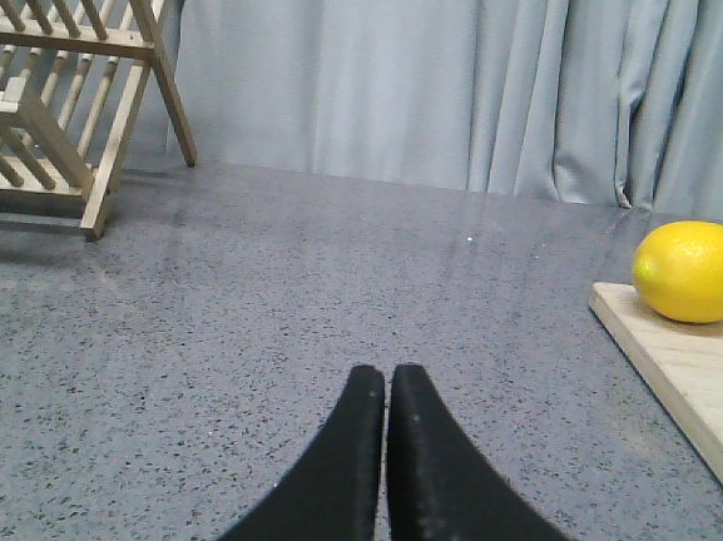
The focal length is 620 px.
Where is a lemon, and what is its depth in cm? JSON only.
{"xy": [701, 273], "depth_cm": 36.9}
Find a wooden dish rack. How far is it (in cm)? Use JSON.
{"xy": [67, 78], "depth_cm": 55.5}
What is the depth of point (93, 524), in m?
0.22
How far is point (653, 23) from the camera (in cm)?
69.3
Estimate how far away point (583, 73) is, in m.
0.72
